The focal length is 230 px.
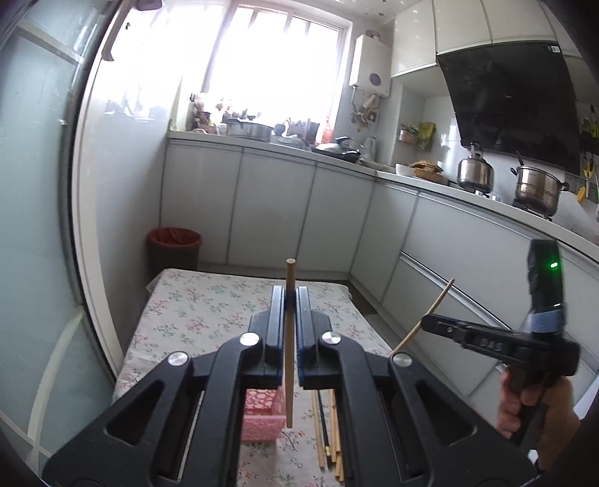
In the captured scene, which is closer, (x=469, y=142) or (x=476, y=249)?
(x=476, y=249)

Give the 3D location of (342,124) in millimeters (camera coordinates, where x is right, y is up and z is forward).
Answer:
(432, 909, 1696)

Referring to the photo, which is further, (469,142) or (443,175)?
(443,175)

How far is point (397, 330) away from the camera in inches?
40.54

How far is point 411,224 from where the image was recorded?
3.318 ft

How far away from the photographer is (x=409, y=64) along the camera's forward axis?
3.671ft

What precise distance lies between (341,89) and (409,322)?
1728 millimetres

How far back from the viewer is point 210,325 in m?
0.48

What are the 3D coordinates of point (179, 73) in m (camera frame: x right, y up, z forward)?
(-0.524, 0.773, 0.796)

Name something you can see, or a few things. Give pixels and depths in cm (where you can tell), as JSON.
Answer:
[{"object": "red-lined bin", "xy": [174, 249], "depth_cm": 86.0}, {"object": "pink basket", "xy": [262, 416], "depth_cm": 21.4}, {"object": "wooden chopstick", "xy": [289, 345]}, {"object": "floral table", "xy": [195, 311], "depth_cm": 50.7}]

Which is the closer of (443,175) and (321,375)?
(321,375)

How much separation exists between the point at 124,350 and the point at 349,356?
2.842 ft

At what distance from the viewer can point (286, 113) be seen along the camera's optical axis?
5.377 ft

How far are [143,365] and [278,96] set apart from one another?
6.095 feet

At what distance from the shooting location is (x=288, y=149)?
1.12 metres

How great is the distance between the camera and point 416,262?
95.3 cm

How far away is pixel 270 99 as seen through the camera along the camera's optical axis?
157.8 centimetres

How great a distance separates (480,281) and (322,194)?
920mm
